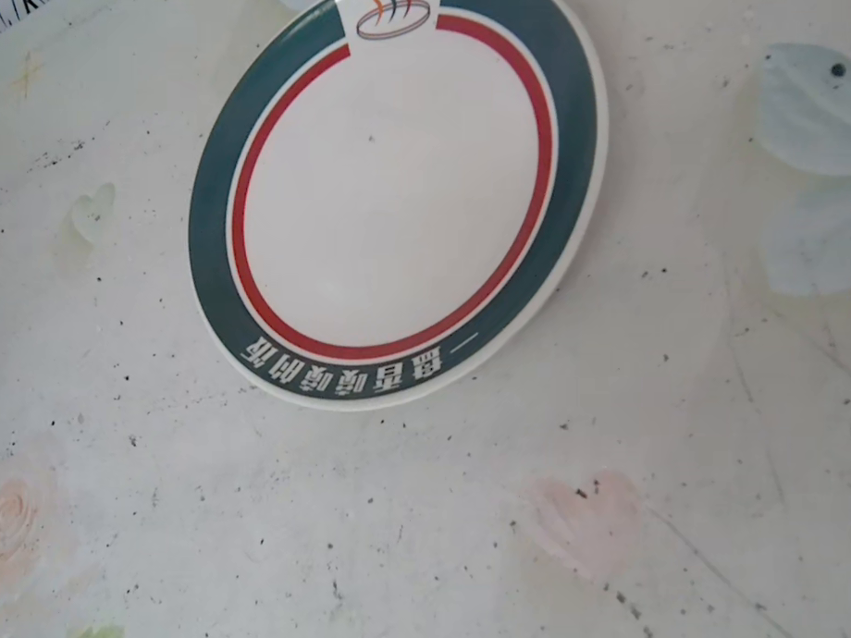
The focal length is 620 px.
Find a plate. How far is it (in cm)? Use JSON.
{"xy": [405, 149], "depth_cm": 25.8}
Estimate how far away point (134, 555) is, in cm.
27.7
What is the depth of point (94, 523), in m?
0.29
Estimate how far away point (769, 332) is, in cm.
19.1
